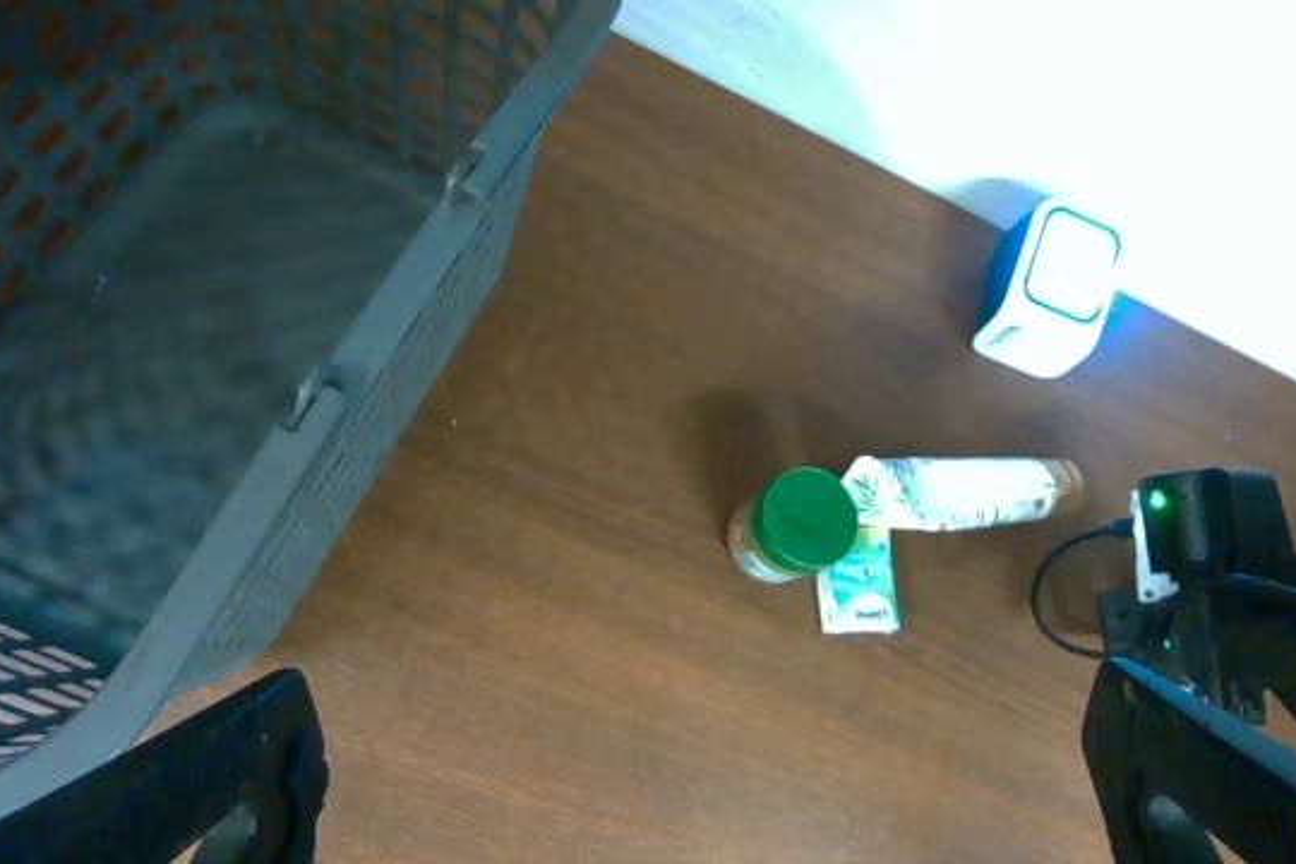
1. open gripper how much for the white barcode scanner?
about 10.5 centimetres
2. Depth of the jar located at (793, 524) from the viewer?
about 50.1 centimetres
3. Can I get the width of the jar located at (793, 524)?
about 6.3 centimetres
